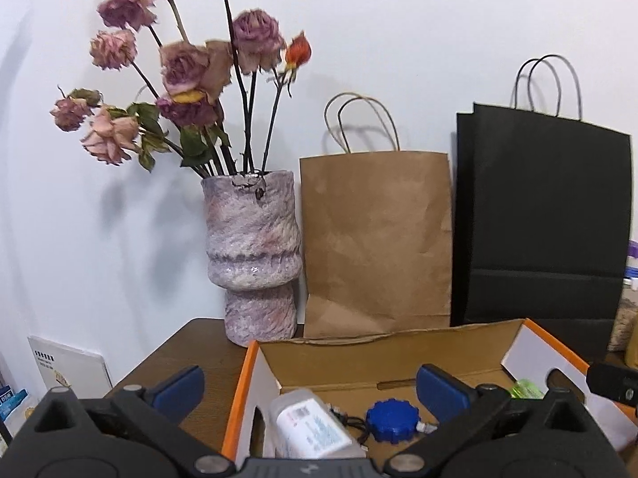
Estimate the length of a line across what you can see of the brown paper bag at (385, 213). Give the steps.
True size ~ 20.3 cm
Endpoints: (302, 215), (450, 212)
Size in the image = sqrt((450 - 302)**2 + (215 - 212)**2) = 148 px
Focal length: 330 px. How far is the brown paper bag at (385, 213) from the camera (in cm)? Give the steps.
Distance = focal length * true size / size in the image = 330 * 20.3 / 148 = 45.3 cm
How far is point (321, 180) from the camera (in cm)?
44.2
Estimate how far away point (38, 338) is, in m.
0.797
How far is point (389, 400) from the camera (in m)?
0.318
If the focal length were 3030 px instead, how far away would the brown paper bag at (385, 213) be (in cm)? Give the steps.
Distance = focal length * true size / size in the image = 3030 * 20.3 / 148 = 415.6 cm
